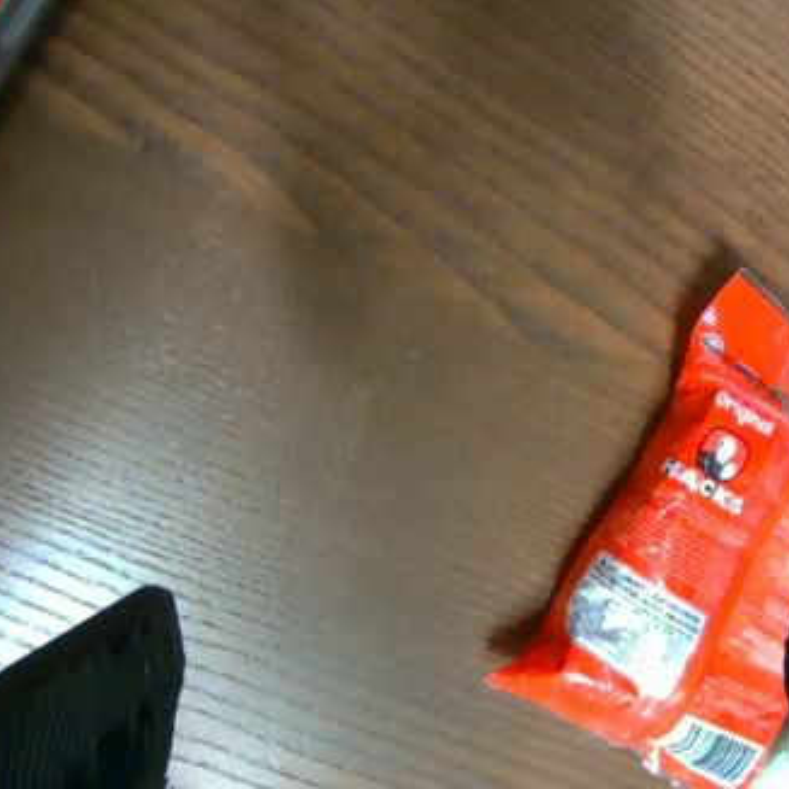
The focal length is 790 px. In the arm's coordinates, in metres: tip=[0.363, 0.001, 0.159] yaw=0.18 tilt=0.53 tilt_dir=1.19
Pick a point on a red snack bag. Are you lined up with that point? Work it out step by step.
Red snack bag: pixel (766, 488)
Going straight down, the gripper lands at: (322, 449)
Gap right in the picture ≈ 0.144 m
Gap up in the picture ≈ -0.012 m
Picture right, in the arm's axes = (cos(yaw), sin(yaw)) = (cos(0.18), sin(0.18)) = (0.984, 0.179)
Picture up, in the arm's axes = (-sin(yaw), cos(yaw)) = (-0.179, 0.984)
Move = gap right × picture right + gap up × picture up = 0.144 × (0.984, 0.179) + (-0.012) × (-0.179, 0.984) = (0.144, 0.014) m
Target = tip + move = (0.363, 0.001) + (0.144, 0.014) = (0.507, 0.015) m
Distance to move = √(0.144² + 0.014²) = 0.145 m
Lined up (within 0.02 m)? 0.145 ≥ 0.02, so no
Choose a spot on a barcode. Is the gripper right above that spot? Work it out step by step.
Barcode: pixel (705, 749)
Going straight down, the gripper lands at: (322, 449)
Gap right in the picture ≈ 0.129 m
Gap up in the picture ≈ -0.104 m
Picture right, in the arm's axes = (cos(yaw), sin(yaw)) = (cos(0.18), sin(0.18)) = (0.984, 0.179)
Picture up, in the arm's axes = (-sin(yaw), cos(yaw)) = (-0.179, 0.984)
Move = gap right × picture right + gap up × picture up = 0.129 × (0.984, 0.179) + (-0.104) × (-0.179, 0.984) = (0.146, -0.079) m
Target = tip + move = (0.363, 0.001) + (0.146, -0.079) = (0.509, -0.078) m
Distance to move = √(0.146² + (-0.079)²) = 0.166 m
Lined up (within 0.02 m)? 0.166 ≥ 0.02, so no
